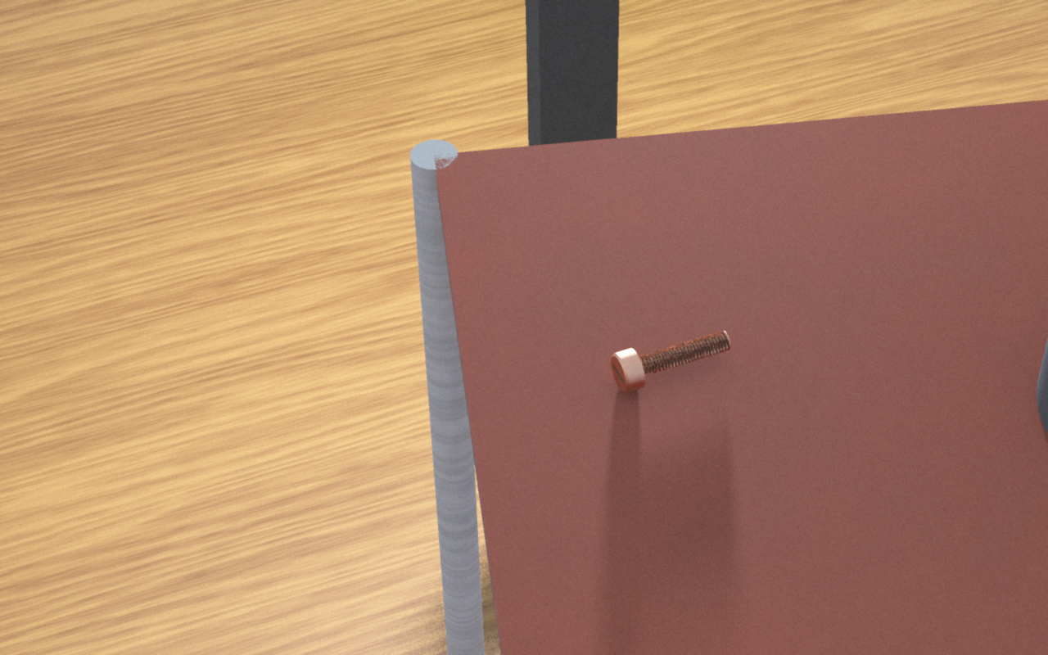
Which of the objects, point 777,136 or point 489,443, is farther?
point 777,136

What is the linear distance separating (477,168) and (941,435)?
0.472 ft

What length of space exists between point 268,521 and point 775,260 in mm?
1818

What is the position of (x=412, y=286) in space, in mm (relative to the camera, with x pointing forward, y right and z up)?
(2533, -146, 54)

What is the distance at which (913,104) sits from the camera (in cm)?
279.5

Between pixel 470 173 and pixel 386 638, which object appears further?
pixel 386 638

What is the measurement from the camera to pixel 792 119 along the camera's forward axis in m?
2.775

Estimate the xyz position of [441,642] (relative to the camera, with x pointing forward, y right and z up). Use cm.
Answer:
(211.4, -9.0, -34.4)

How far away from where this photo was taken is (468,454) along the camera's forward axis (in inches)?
23.07

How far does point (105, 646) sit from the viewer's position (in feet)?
6.951

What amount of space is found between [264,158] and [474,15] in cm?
45.1

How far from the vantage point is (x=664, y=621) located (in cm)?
39.8

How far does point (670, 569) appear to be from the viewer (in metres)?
0.408

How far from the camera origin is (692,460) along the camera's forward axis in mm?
430

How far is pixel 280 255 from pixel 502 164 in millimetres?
2100

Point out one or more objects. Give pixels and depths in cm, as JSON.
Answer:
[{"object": "bolt", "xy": [668, 358], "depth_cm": 44.5}]

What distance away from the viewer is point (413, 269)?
255.6 centimetres

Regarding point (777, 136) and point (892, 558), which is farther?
point (777, 136)
